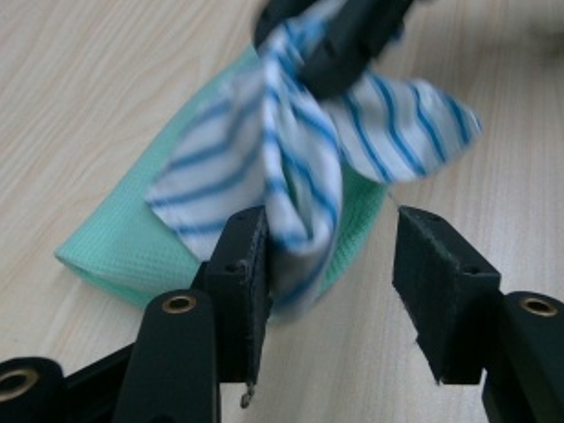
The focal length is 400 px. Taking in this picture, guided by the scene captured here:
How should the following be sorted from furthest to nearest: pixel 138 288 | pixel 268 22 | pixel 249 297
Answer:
pixel 138 288 > pixel 268 22 > pixel 249 297

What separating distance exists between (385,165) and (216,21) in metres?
0.209

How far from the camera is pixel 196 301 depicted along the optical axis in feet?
0.231

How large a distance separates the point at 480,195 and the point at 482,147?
0.107ft

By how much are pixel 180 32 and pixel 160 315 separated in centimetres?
25.9

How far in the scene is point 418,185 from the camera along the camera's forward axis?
20.5 centimetres

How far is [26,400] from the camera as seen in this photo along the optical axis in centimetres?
5.4

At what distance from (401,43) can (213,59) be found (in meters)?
0.126

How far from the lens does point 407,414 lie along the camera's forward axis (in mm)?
152

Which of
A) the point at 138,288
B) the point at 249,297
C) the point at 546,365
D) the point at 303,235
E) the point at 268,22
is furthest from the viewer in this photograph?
the point at 138,288

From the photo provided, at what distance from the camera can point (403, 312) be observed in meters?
0.172

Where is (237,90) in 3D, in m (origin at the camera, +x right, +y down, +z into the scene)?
(-0.014, -0.039, 0.129)

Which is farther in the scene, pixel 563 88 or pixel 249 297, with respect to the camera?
pixel 563 88

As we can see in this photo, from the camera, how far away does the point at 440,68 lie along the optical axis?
0.821 ft

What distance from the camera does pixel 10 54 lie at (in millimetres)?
272

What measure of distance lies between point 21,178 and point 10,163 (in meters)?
0.014

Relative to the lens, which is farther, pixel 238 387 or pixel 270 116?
pixel 238 387

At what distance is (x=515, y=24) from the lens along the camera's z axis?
0.888 ft

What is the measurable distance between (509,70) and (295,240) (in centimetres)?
22.3

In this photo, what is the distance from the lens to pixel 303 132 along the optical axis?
11.7cm

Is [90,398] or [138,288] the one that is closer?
[90,398]

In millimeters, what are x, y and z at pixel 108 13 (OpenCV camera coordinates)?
(-125, -143, 292)

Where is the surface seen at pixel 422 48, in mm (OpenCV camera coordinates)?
(93, -108, 260)
